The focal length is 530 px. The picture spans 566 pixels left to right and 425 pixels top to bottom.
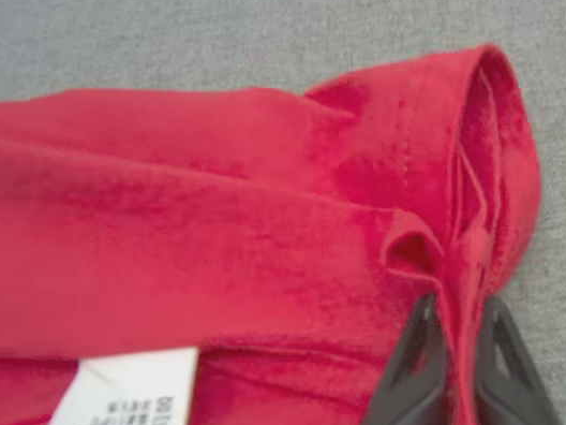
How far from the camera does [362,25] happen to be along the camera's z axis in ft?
0.561

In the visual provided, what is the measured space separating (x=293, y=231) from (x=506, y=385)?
0.062 meters

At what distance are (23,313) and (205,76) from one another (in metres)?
0.084

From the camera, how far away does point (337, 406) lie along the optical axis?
0.101 metres

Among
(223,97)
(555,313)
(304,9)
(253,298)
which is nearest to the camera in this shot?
(555,313)

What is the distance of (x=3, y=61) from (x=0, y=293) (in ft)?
0.376

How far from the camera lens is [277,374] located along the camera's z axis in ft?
0.358

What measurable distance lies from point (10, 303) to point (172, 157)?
48mm

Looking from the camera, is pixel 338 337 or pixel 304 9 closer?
pixel 338 337

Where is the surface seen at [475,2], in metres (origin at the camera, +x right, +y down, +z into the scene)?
(0.059, -0.066, 0.162)

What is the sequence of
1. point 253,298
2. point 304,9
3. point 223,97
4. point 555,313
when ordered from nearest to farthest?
1. point 555,313
2. point 253,298
3. point 223,97
4. point 304,9

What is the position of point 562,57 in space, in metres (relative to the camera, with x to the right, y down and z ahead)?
(0.076, -0.044, 0.137)

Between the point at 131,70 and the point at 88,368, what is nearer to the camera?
the point at 88,368

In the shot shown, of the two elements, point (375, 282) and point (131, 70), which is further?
point (131, 70)

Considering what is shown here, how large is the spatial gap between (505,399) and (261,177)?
0.084 meters

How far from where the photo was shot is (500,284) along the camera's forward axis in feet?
0.334

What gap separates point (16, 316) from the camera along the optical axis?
132 mm

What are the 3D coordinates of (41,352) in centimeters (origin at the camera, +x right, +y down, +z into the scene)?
(-4.9, 3.0, 12.6)

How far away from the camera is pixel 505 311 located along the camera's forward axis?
85 mm

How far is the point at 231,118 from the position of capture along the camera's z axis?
0.485 feet

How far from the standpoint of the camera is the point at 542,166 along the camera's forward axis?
0.387 ft

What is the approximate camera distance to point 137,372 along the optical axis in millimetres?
114

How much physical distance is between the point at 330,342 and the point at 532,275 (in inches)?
1.76
